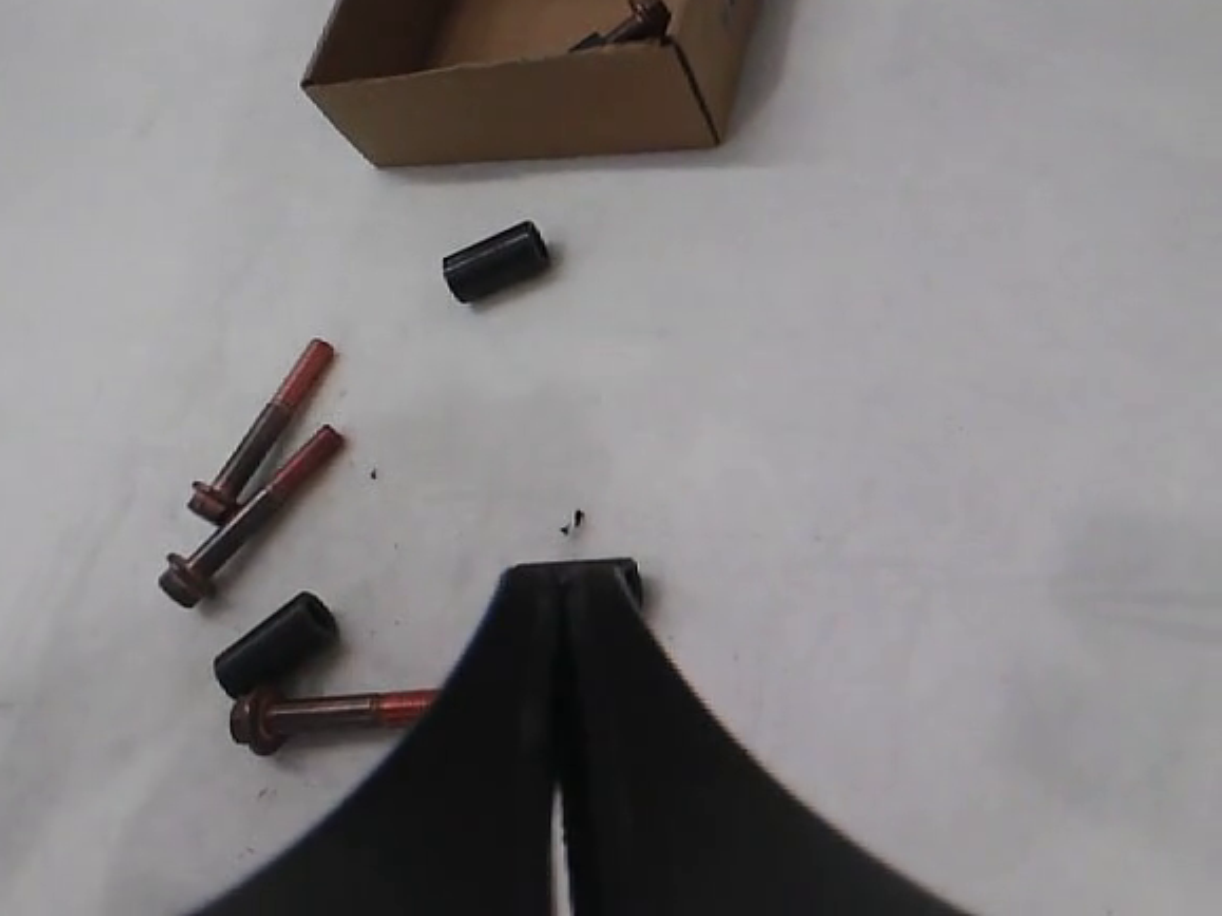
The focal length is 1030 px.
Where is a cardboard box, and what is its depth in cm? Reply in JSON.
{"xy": [507, 104], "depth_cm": 34.6}
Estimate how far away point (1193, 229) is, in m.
0.27
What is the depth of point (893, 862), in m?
0.23
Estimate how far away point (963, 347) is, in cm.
27.5
